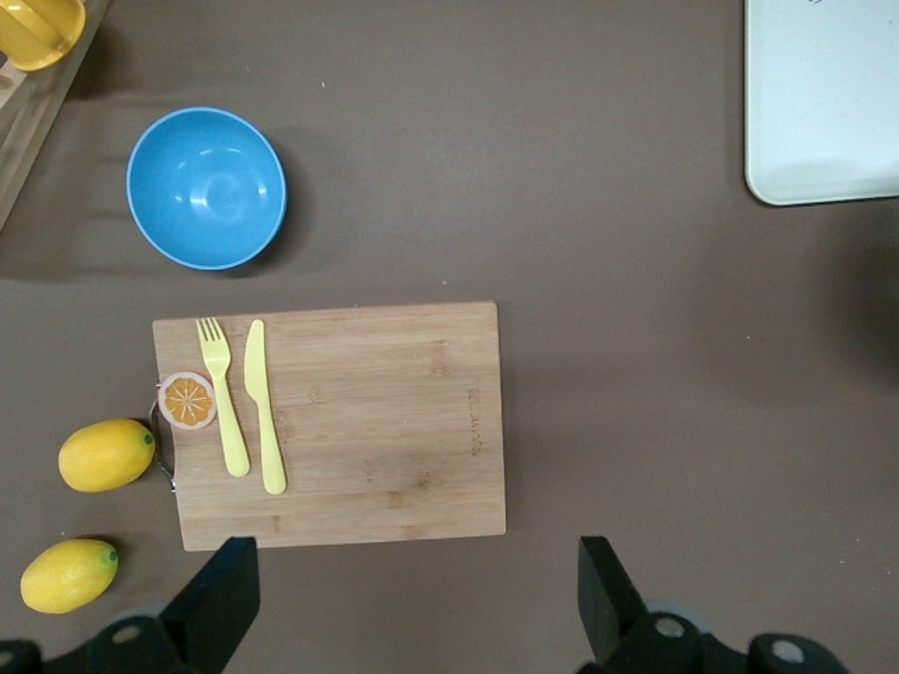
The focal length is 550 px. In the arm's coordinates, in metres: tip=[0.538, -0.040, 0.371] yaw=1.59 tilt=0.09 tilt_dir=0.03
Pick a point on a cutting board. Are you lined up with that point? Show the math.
Cutting board: at (388, 400)
Going straight down, the gripper lands at: (443, 340)
Offset right in the image ≈ -0.054 m
Offset up in the image ≈ -0.059 m
Image right, in the arm's axes = (cos(yaw), sin(yaw)) = (cos(1.59), sin(1.59)) = (-0.019, 1.000)
Image up, in the arm's axes = (-sin(yaw), cos(yaw)) = (-1.000, -0.019)
Move = offset right × image right + offset up × image up = -0.054 × (-0.019, 1.000) + (-0.059) × (-1.000, -0.019) = (0.060, -0.053) m
New position = tip + move = (0.538, -0.040) + (0.060, -0.053) = (0.598, -0.093) m
Length of the move = √(0.060² + (-0.053)²) = 0.080 m
Lined up (within 0.02 m)? 0.080 ≥ 0.02, so no
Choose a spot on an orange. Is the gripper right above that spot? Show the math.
Orange: at (186, 399)
Going straight down, the gripper lands at: (443, 340)
Offset right in the image ≈ -0.250 m
Offset up in the image ≈ -0.052 m
Image right, in the arm's axes = (cos(yaw), sin(yaw)) = (cos(1.59), sin(1.59)) = (-0.019, 1.000)
Image up, in the arm's axes = (-sin(yaw), cos(yaw)) = (-1.000, -0.019)
Move = offset right × image right + offset up × image up = -0.250 × (-0.019, 1.000) + (-0.052) × (-1.000, -0.019) = (0.057, -0.249) m
New position = tip + move = (0.538, -0.040) + (0.057, -0.249) = (0.595, -0.289) m
Length of the move = √(0.057² + (-0.249)²) = 0.255 m
Lined up (within 0.02 m)? 0.255 ≥ 0.02, so no
